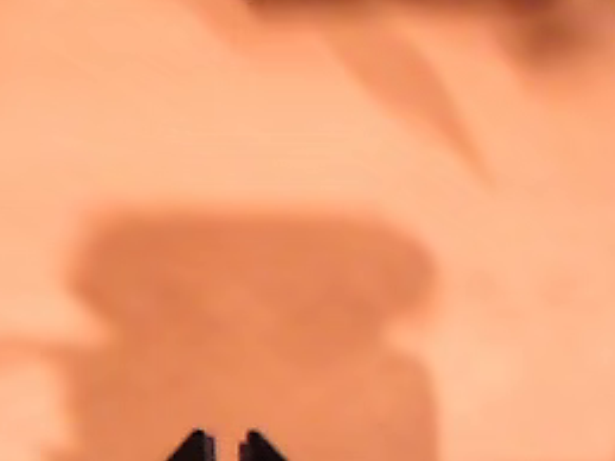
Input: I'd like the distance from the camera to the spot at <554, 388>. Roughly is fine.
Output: 32 centimeters
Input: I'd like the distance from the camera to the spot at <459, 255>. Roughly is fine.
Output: 33 centimeters
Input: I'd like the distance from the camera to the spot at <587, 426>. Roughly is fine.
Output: 32 centimeters
